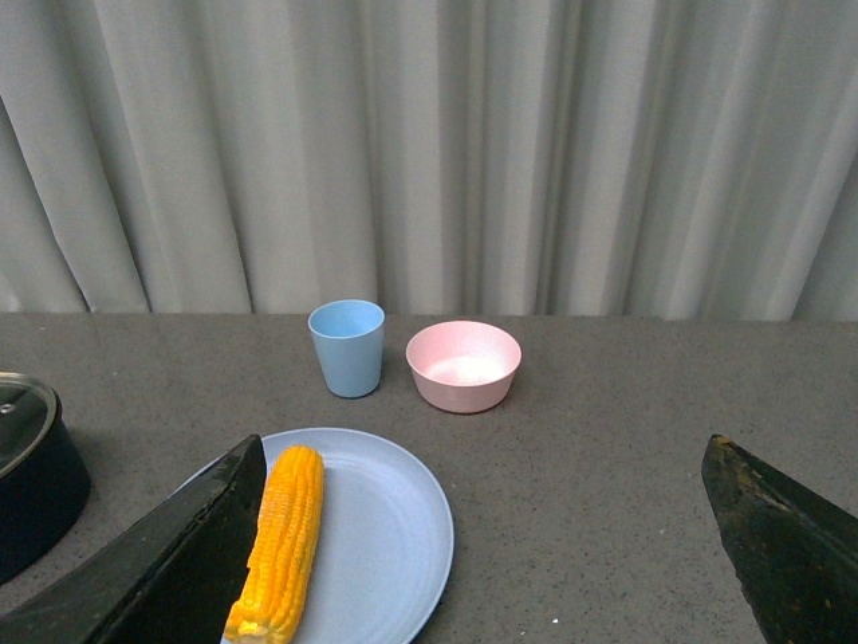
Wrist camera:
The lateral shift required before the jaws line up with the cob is 105mm left.
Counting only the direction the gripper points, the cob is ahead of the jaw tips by 111mm.
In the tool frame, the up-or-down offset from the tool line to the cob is 231mm down.
